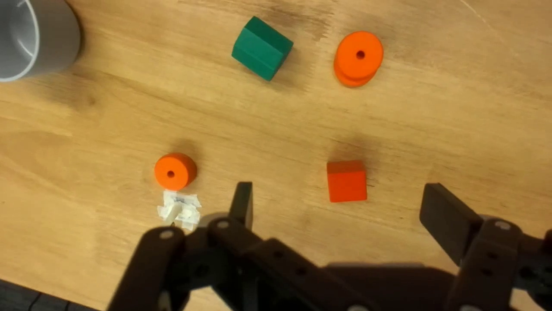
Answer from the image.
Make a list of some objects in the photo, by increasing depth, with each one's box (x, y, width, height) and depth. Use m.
green hexagonal prism: [232, 16, 61, 65]; 0.248 m
gray cup: [0, 0, 81, 82]; 0.250 m
orange cylinder: [334, 31, 49, 56]; 0.262 m
red cube: [327, 160, 40, 43]; 0.275 m
orange cylinder: [154, 152, 43, 39]; 0.309 m
white tape: [157, 190, 44, 40]; 0.341 m

